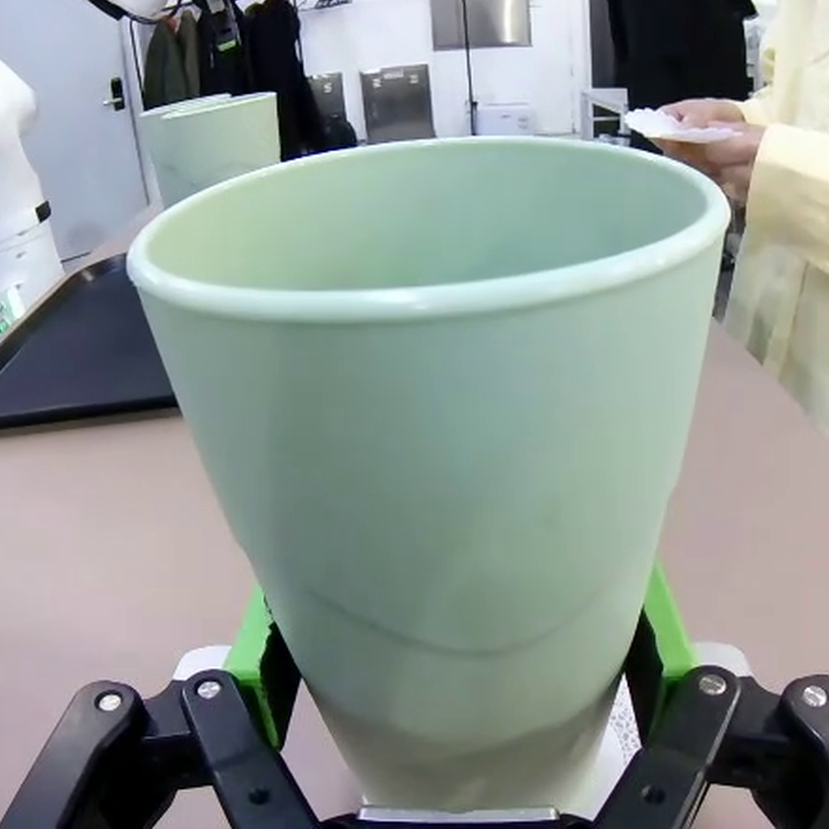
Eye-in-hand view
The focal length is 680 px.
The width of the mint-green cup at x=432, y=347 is 2.5 in.
